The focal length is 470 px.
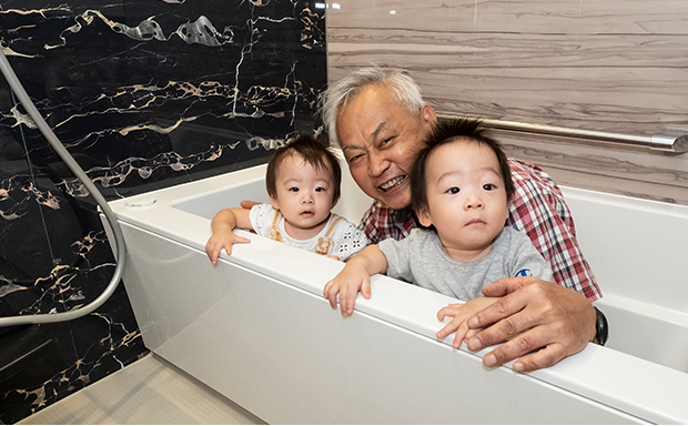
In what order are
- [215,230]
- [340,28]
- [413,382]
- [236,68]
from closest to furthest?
[413,382] < [215,230] < [236,68] < [340,28]

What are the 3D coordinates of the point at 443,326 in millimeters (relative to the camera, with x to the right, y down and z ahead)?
(152, 174, 714)

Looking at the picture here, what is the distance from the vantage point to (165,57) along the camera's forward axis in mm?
1414

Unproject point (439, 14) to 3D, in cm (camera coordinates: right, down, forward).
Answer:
(33, -69, 161)

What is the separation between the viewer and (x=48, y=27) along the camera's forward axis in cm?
115

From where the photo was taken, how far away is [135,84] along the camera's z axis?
136 cm

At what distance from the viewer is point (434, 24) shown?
164cm

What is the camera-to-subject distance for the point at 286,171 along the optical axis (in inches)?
47.8

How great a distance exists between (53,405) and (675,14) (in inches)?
79.3

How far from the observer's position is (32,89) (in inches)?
45.4

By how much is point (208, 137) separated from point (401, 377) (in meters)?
1.11

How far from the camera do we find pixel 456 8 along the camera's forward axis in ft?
5.14

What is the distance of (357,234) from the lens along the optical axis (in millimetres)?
1296

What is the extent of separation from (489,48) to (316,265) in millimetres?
1033

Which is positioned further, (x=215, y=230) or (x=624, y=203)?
(x=624, y=203)

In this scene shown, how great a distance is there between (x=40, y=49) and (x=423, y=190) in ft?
3.28

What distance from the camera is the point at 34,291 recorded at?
4.13ft

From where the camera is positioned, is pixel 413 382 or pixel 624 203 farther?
pixel 624 203

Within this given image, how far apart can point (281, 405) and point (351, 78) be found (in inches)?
33.7

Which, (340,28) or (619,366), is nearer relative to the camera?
(619,366)

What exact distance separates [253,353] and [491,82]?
1141mm

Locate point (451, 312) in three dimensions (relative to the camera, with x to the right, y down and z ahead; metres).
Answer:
(0.17, 0.16, 0.73)

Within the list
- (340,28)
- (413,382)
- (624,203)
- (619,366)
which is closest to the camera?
(619,366)
